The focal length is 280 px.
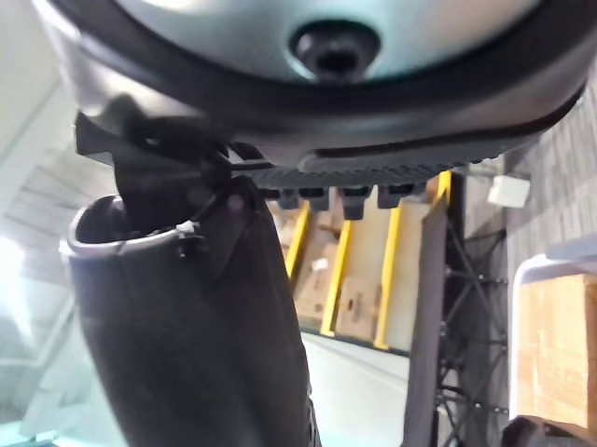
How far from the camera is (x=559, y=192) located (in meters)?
1.170

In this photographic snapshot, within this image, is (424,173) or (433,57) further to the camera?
(424,173)

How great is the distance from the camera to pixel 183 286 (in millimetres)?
52

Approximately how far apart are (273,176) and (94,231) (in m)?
0.044

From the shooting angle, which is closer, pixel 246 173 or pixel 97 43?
pixel 97 43

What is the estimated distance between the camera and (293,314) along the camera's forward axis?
0.077m

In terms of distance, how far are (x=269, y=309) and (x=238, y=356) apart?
0.039 feet

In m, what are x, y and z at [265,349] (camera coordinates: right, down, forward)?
(-0.009, 0.029, 0.068)

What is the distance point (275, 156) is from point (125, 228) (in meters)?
0.037

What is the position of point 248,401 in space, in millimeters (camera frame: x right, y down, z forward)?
(-13, 42, 68)

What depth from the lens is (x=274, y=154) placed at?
61 millimetres

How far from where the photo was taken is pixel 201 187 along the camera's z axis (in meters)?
0.063

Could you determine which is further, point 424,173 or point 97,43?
point 424,173

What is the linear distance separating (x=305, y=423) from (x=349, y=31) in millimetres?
97

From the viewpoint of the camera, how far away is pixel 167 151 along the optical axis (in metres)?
0.060

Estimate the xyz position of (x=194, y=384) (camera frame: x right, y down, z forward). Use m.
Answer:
(-0.022, 0.032, 0.058)

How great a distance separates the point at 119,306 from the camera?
2.00 inches

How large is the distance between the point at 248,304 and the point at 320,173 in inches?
1.54

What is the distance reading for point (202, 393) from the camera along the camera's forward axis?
59 millimetres

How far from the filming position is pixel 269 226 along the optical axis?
0.242 ft

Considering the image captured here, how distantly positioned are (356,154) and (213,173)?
0.105ft
